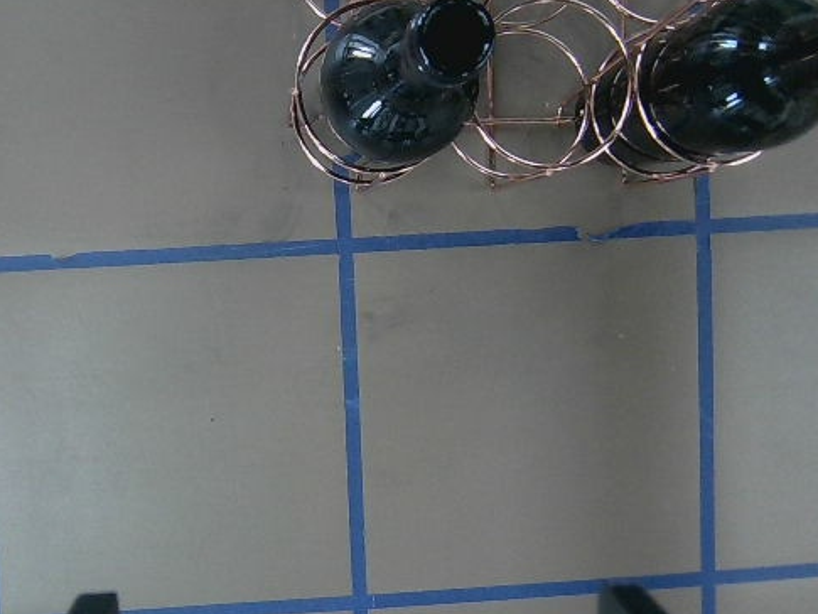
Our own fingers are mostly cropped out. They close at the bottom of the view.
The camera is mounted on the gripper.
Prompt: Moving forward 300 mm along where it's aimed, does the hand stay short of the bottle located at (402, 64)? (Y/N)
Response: N

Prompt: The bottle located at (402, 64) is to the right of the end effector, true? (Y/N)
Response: Y

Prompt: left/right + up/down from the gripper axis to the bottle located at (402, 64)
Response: 27 mm right / 135 mm up

